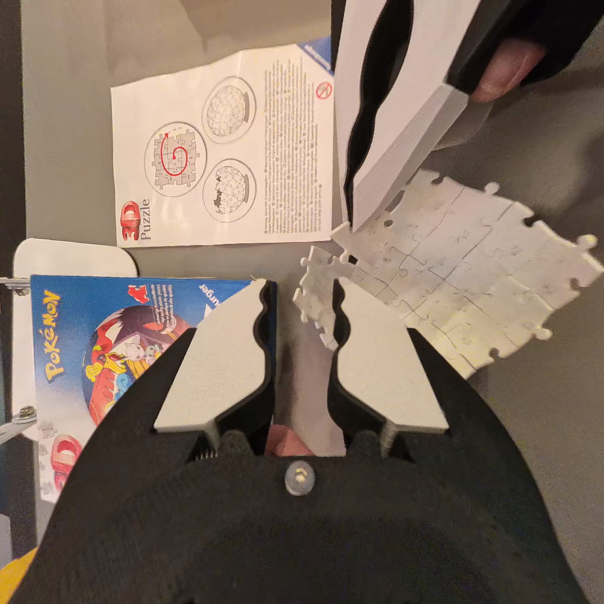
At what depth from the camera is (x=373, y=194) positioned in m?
0.11

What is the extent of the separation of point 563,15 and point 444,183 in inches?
2.59

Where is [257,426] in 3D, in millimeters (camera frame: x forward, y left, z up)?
(75, 13, -37)

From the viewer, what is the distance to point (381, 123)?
0.10 meters

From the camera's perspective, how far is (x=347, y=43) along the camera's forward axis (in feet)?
0.34

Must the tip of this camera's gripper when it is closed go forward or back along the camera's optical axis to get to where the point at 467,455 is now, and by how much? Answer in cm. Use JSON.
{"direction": "back", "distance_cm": 8.7}

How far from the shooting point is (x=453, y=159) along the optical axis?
0.17m

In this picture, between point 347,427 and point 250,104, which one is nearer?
point 347,427

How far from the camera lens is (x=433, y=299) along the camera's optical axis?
0.16 metres

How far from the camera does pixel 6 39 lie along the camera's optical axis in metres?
0.27

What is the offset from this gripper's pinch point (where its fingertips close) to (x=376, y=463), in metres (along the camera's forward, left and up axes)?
(-0.092, -0.015, -0.043)

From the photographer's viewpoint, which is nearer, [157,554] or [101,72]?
[157,554]

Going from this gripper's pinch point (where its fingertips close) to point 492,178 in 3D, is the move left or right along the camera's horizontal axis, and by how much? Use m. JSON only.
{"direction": "right", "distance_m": 0.124}

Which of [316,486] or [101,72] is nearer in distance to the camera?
[316,486]

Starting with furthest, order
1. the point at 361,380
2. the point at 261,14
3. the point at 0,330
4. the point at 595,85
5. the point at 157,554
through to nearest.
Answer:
the point at 0,330 → the point at 261,14 → the point at 595,85 → the point at 361,380 → the point at 157,554

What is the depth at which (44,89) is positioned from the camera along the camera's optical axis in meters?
0.26

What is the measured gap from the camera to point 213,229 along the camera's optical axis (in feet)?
0.72

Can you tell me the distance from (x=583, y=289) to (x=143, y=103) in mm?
368

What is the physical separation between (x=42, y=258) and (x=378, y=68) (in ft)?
1.16

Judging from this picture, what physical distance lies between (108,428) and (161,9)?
1.094 ft

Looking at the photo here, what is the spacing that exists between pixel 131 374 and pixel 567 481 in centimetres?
30.6

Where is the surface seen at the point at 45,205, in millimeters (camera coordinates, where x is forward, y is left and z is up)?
(268, 271, 102)

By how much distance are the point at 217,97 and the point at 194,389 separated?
244mm

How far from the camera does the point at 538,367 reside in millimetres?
166

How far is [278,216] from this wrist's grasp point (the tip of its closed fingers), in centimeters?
8.7

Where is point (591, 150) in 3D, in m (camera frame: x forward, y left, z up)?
(0.152, -0.174, 0.091)

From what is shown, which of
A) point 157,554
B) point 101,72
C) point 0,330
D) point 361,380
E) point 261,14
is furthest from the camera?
point 0,330
